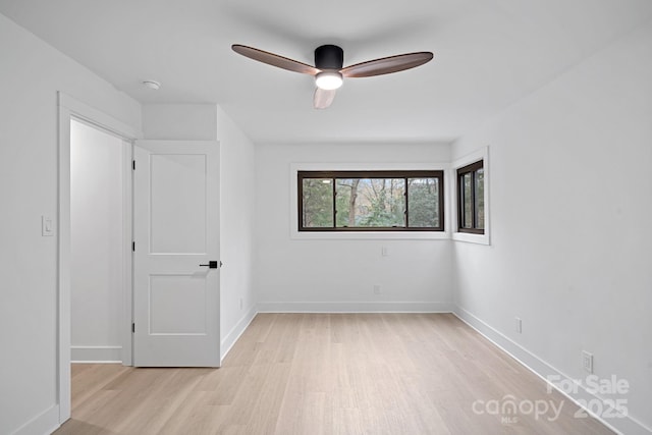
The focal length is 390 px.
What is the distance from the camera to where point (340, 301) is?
18.0 ft

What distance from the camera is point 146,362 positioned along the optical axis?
3531 mm

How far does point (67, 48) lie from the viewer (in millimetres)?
2467

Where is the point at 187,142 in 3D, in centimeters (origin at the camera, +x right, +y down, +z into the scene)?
(-124, -68, 354)

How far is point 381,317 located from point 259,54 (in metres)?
3.99

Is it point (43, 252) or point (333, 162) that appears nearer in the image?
point (43, 252)

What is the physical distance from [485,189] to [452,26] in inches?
96.6

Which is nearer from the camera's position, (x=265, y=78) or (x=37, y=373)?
(x=37, y=373)

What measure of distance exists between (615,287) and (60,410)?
358 cm

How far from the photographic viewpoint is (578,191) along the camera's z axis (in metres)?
2.75

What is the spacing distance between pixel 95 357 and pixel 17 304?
1.72m

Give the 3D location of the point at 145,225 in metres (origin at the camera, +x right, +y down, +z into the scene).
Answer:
(-1.62, 0.07, 3.52)

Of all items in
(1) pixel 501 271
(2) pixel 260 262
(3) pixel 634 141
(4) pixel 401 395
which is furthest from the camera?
(2) pixel 260 262

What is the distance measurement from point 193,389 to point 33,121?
7.06 ft

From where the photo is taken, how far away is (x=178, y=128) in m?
3.62

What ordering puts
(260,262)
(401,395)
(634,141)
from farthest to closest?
1. (260,262)
2. (401,395)
3. (634,141)

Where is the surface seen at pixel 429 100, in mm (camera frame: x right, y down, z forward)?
(933, -1058, 3541)

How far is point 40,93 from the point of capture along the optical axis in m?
2.38

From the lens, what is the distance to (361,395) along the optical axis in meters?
2.89

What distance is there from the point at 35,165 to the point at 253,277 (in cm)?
326

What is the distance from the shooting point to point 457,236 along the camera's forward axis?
5199 millimetres

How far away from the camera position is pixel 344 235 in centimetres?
551
